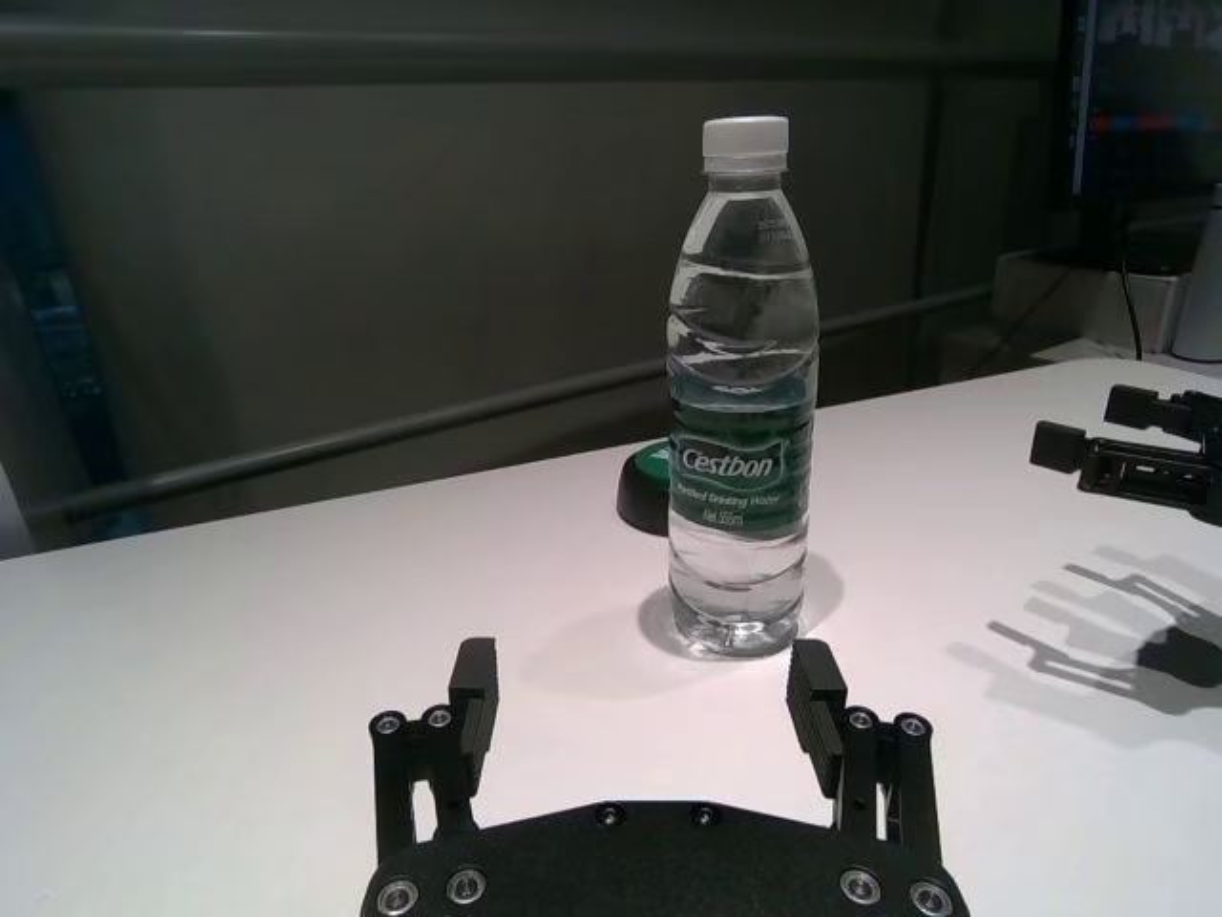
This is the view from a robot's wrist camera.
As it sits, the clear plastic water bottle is 0.226 m tall.
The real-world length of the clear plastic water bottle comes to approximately 0.234 m.
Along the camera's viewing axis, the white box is 1.149 m out.
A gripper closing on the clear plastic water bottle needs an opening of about 0.061 m.
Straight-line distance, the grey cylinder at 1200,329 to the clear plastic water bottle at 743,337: 1.032 m.
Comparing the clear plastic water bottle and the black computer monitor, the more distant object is the black computer monitor.
